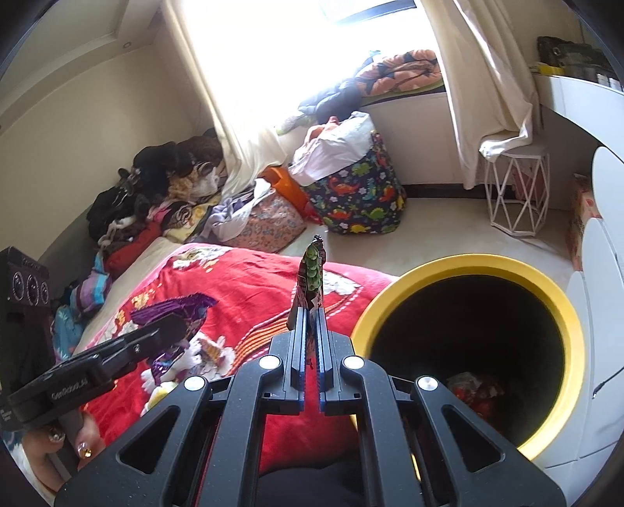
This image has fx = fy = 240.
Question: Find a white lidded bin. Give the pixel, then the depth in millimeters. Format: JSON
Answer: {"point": null, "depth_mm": null}

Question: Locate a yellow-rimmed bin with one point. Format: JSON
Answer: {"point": [467, 261]}

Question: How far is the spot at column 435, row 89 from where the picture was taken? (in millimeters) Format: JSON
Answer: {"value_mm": 875}

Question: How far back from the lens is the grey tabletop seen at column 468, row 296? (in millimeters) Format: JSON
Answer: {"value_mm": null}

